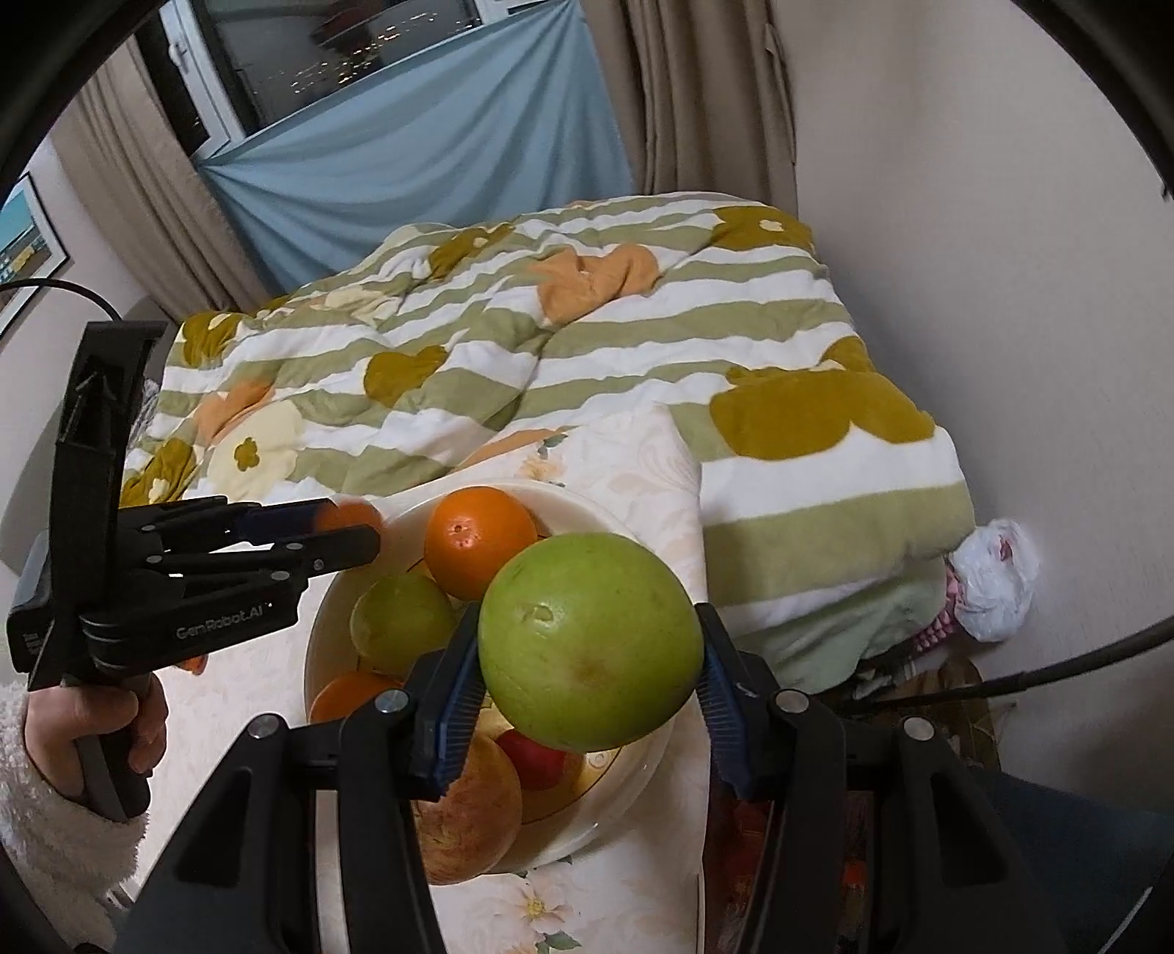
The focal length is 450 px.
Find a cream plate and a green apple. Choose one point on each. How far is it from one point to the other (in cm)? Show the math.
Cream plate: pixel (548, 839), depth ≈ 14.9 cm
Green apple: pixel (588, 637), depth ≈ 8.2 cm
Gap in the image plane ≈ 11.7 cm
Depth gap = 14.9 - 8.2 = 6.7 cm
Straight-line distance = √(gap in the image plane² + depth gap²) = √(11.7² + 6.7²) = 13.5 cm
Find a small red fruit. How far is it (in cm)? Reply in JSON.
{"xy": [540, 766], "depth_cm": 16.5}
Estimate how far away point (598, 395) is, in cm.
54.6
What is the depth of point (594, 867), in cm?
15.7
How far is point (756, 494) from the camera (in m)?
0.38
